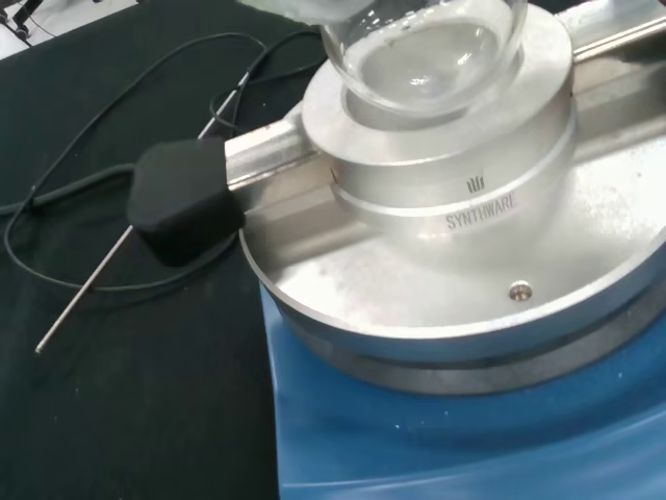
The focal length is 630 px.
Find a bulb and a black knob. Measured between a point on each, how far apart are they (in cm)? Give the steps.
Bulb: pixel (421, 47), depth ≈ 17.8 cm
Black knob: pixel (182, 198), depth ≈ 18.5 cm
Gap across the image ≈ 8.0 cm
Depth gap = 18.5 - 17.8 = 0.7 cm
Straight-line distance = √(gap across the image² + depth gap²) = √(8.0² + 0.7²) = 8.0 cm
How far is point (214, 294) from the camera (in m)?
0.32
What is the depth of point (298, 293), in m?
0.18
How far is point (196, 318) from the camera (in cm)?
31.6
